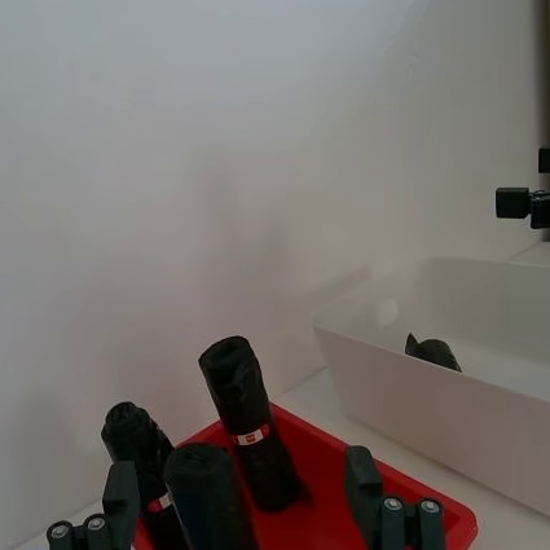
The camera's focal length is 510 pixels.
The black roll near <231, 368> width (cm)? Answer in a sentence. From the image, the width of the black roll near <231, 368> is estimated at 3.7 cm.
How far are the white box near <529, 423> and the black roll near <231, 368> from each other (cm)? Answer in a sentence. The estimated distance from the black roll near <231, 368> to the white box near <529, 423> is 20.6 cm.
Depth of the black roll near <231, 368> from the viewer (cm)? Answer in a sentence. From the lens, the black roll near <231, 368> is about 39.1 cm away.
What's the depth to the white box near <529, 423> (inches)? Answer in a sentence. The white box near <529, 423> is at a depth of 13.0 in.
